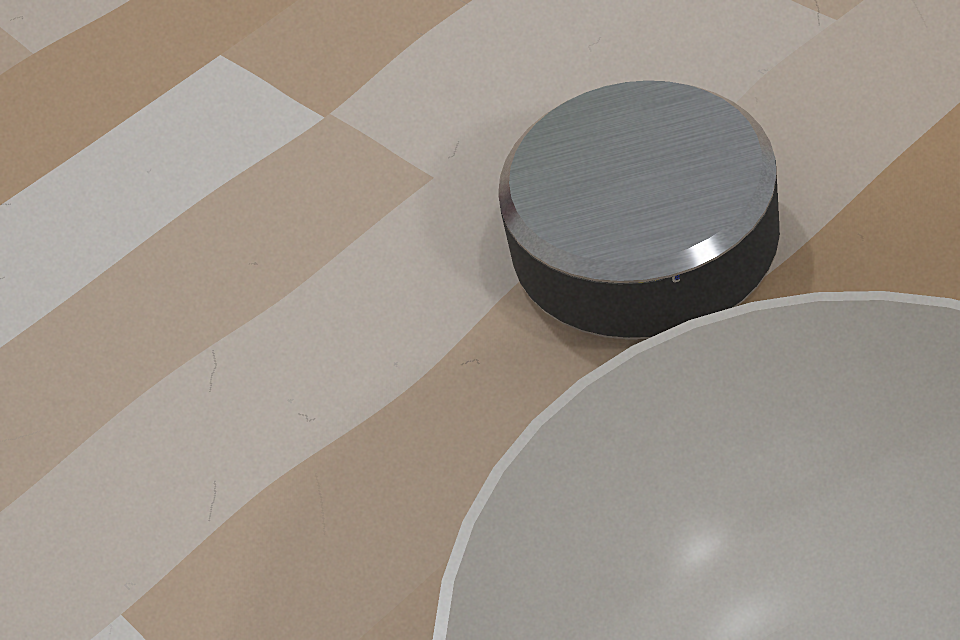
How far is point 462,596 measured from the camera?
1.314 ft

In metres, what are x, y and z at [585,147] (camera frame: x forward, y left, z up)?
(0.528, -0.033, 0.053)

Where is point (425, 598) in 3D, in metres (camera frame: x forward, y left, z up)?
(0.474, 0.015, -0.077)

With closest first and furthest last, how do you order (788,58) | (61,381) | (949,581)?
(949,581), (61,381), (788,58)

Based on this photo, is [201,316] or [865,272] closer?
[865,272]

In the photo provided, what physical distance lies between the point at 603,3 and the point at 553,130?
10.8 cm

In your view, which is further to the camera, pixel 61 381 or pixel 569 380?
pixel 61 381

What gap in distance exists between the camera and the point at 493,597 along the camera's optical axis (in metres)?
0.414

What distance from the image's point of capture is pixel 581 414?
43.0 centimetres

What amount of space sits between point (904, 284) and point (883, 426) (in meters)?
0.083

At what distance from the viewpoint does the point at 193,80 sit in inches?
25.07

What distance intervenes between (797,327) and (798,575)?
67mm

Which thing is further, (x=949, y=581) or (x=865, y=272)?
(x=865, y=272)

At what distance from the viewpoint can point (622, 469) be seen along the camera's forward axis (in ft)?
1.455

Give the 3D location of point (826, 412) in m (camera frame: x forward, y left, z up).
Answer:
(0.449, -0.091, -0.024)

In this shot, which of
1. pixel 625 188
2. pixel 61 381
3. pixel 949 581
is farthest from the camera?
pixel 61 381

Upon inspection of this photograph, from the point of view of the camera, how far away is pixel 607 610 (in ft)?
1.441

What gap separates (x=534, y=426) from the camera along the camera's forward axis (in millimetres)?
422

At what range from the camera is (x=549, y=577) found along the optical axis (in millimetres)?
430

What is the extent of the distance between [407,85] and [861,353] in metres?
0.233

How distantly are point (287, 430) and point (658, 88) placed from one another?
0.158m

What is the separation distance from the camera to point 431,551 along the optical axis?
48.4 centimetres

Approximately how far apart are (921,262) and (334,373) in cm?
18.4
